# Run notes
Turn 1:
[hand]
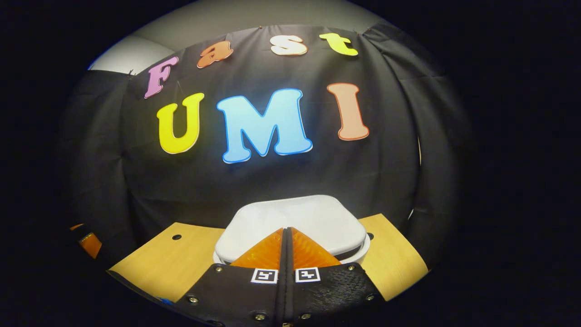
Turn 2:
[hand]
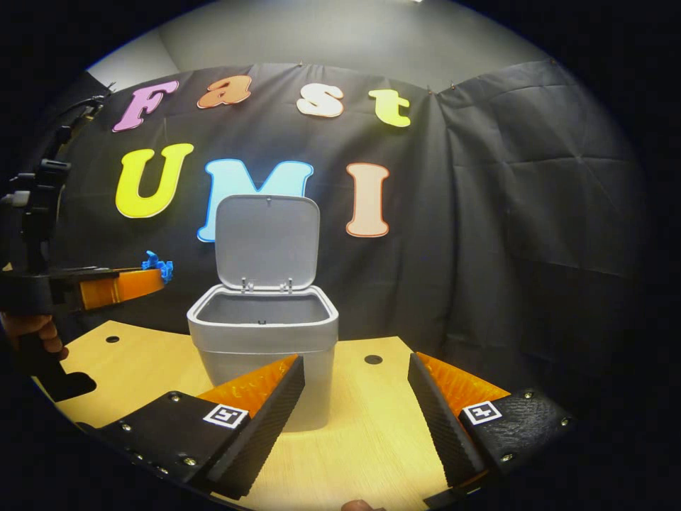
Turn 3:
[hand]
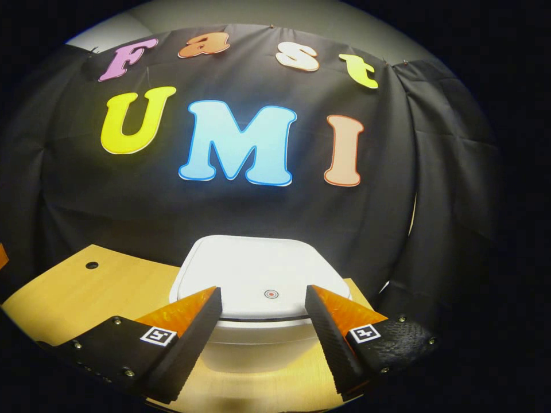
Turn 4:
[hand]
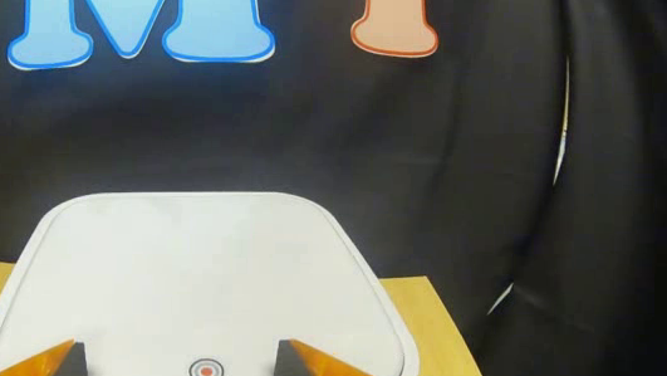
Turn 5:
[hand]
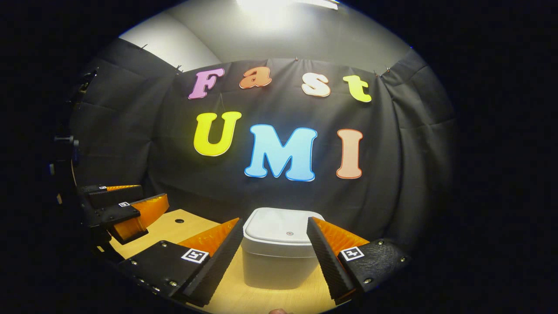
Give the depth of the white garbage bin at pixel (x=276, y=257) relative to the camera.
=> About 7.9 inches from the camera.
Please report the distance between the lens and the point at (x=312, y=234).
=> That's 4.7 inches.
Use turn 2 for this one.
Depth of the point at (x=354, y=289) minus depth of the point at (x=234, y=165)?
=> 6.2 inches.
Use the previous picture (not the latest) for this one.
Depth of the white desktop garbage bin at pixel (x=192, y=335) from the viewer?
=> It's roughly 6.3 inches from the lens.
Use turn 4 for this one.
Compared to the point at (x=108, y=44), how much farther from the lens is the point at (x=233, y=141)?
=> Close to 4.8 inches.
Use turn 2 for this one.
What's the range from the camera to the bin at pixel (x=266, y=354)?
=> It's roughly 9.6 inches from the lens.
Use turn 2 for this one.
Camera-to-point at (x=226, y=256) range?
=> Somewhere near 15.6 inches.
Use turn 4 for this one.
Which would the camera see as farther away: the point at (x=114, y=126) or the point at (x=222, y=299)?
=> the point at (x=114, y=126)
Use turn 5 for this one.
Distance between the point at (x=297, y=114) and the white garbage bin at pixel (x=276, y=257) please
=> Approximately 27.9 inches.
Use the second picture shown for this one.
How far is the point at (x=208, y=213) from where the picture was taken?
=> It's about 24.0 inches away.
